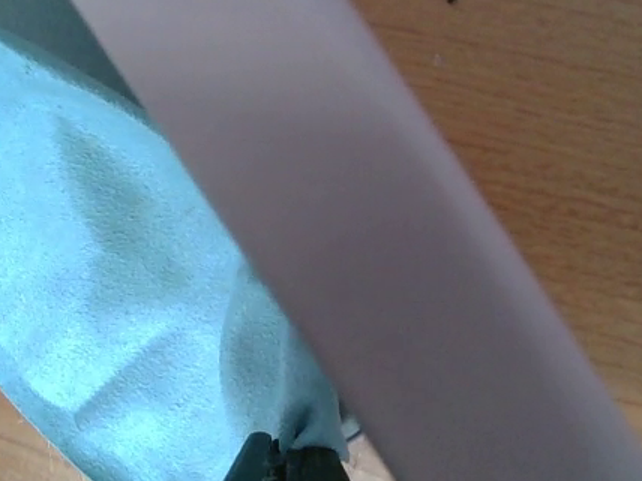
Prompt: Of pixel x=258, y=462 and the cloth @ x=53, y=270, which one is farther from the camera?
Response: The cloth @ x=53, y=270

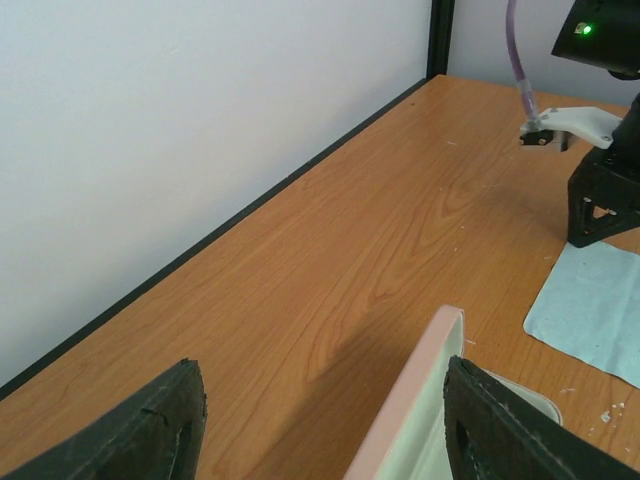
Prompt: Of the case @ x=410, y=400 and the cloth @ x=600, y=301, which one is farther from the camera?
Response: The cloth

